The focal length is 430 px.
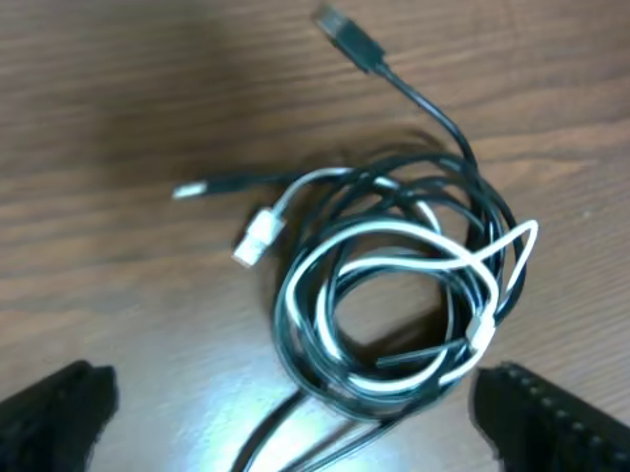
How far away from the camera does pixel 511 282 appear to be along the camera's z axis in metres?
0.221

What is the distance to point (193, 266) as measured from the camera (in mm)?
204

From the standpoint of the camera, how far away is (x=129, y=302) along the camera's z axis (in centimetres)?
19.6

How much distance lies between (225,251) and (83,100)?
98 millimetres

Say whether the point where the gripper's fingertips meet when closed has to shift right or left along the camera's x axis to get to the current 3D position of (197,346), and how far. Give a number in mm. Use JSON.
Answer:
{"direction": "left", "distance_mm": 51}

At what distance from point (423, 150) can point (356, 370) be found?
12.1 centimetres

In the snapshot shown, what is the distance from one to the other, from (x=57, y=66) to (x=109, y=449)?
18.1cm

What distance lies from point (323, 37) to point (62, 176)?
14.8 centimetres

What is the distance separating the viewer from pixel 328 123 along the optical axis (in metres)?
0.223

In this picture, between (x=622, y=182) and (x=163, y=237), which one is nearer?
(x=163, y=237)

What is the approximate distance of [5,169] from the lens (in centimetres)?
18.8

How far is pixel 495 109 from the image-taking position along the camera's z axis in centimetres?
24.5

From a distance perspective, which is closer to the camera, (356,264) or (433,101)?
(356,264)

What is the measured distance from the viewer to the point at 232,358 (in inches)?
8.08

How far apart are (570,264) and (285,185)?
0.170 meters

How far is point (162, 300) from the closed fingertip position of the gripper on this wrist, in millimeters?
125

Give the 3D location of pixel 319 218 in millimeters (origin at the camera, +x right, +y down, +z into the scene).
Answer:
(2, -9, 217)

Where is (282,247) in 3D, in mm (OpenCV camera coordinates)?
(-16, 6, 214)

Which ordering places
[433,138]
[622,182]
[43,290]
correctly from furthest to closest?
[622,182] → [433,138] → [43,290]

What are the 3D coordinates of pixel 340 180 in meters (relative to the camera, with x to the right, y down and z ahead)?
(0.013, -0.028, 0.215)

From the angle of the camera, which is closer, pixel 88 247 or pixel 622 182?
pixel 88 247

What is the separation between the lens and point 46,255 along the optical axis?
0.189m

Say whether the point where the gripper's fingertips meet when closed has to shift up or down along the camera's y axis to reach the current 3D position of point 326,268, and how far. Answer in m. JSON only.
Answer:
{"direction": "up", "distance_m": 0.019}

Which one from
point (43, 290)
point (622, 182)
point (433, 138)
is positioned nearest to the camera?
point (43, 290)

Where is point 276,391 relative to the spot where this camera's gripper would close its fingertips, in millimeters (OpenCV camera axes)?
(-14, 43, 114)

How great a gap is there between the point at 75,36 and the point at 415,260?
0.191m

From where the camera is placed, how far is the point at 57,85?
0.195m
